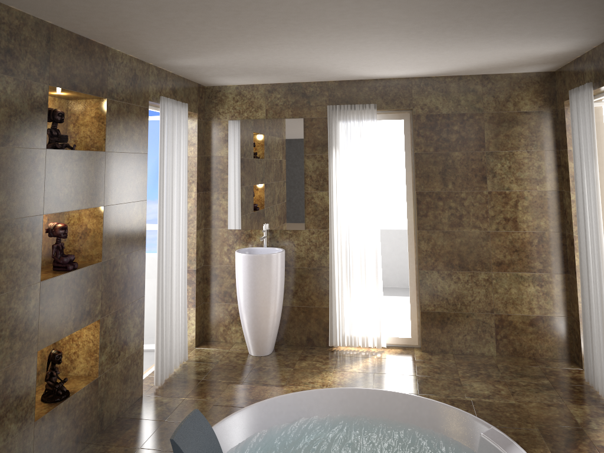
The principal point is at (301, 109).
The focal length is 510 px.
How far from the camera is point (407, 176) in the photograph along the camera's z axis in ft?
15.9

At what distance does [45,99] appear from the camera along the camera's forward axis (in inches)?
111

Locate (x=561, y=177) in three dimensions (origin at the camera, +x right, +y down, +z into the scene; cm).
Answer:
(230, 61, 452)

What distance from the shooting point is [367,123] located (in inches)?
191

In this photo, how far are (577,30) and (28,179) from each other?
3334mm

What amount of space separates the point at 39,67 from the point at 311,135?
2.70 metres

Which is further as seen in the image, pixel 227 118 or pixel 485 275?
pixel 227 118

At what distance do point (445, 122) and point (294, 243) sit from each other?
1828 mm

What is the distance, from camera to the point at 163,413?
3.50 meters

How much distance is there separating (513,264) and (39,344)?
147 inches

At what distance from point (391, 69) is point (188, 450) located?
3.11 metres

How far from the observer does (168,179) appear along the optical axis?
167 inches

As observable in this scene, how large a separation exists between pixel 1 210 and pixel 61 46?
994 millimetres

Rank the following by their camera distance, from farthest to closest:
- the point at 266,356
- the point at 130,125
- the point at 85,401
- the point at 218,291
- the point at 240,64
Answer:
the point at 218,291
the point at 266,356
the point at 240,64
the point at 130,125
the point at 85,401

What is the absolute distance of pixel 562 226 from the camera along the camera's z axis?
4.47m

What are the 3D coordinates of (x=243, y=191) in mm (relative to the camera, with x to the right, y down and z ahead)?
(-573, 810, 5024)

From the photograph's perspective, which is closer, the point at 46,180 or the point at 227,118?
the point at 46,180

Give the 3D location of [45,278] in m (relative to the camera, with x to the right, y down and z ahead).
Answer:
(-1.43, 0.94, 2.84)

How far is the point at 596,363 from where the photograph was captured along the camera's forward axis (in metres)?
3.72

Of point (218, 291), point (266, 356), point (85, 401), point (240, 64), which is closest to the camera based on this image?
point (85, 401)

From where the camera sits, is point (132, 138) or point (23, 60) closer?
point (23, 60)

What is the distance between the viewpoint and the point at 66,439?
2.92 meters

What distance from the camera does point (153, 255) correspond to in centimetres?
485
